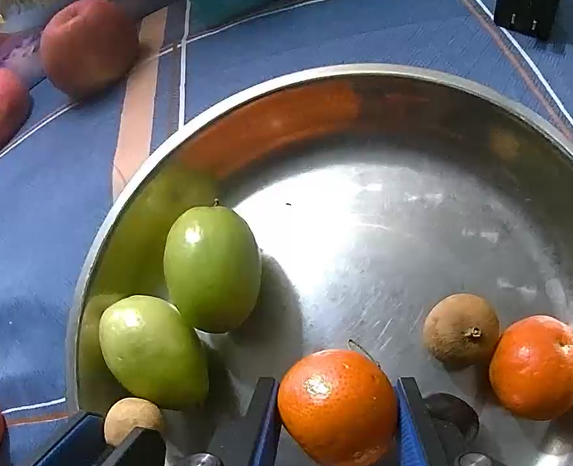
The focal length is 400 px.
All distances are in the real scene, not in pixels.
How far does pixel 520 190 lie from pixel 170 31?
268 mm

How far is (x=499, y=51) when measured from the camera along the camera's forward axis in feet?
0.610

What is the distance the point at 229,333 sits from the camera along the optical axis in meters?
0.161

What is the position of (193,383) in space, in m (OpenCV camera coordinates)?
(-0.035, 0.053, 0.134)

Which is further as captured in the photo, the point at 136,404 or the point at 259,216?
the point at 259,216

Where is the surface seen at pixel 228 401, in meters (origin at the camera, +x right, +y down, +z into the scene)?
(-0.025, 0.067, 0.149)

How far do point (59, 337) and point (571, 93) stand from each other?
0.987ft

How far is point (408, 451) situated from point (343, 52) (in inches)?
7.95

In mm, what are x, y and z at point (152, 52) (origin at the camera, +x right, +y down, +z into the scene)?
(-101, -136, 265)

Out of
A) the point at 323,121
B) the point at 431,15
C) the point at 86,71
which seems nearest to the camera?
the point at 323,121

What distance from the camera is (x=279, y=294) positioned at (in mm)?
162

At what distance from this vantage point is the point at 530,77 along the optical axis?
0.174m

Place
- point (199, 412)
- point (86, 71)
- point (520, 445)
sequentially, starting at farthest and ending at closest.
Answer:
point (86, 71) > point (199, 412) > point (520, 445)

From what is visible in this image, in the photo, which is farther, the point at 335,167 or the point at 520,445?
the point at 335,167

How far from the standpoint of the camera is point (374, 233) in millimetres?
161

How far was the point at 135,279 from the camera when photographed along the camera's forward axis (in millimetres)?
168

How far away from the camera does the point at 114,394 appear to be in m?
0.147

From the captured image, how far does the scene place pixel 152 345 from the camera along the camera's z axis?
0.133 metres

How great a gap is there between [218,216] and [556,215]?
130mm

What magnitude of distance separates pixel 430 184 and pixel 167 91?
0.168 m

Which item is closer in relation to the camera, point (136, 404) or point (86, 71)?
point (136, 404)

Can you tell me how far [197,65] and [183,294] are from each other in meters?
0.164

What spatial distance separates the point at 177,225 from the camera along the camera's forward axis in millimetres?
149
